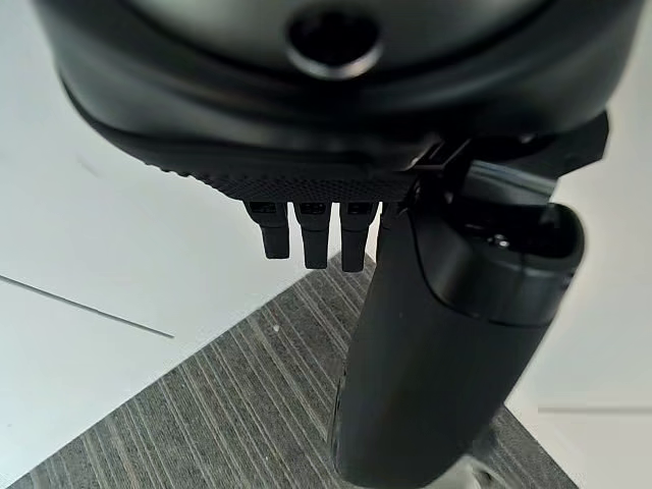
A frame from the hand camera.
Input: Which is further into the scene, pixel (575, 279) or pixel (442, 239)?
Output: Pixel (575, 279)
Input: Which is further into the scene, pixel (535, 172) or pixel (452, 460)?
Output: Pixel (452, 460)
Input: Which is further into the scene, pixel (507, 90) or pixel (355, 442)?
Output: Pixel (355, 442)
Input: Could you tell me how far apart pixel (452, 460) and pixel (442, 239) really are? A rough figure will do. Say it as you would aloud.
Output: Seven centimetres
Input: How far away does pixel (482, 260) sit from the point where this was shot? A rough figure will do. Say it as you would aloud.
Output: Six centimetres
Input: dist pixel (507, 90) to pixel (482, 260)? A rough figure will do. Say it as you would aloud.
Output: Three centimetres
